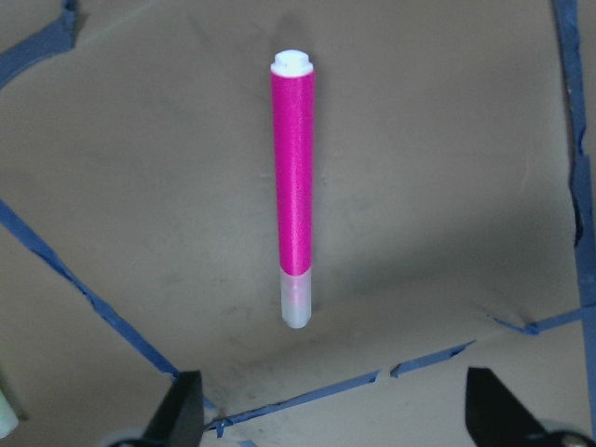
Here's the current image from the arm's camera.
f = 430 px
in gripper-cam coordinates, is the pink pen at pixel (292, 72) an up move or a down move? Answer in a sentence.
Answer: Head up to aim at the pink pen.
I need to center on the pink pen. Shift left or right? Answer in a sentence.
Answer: That's left.
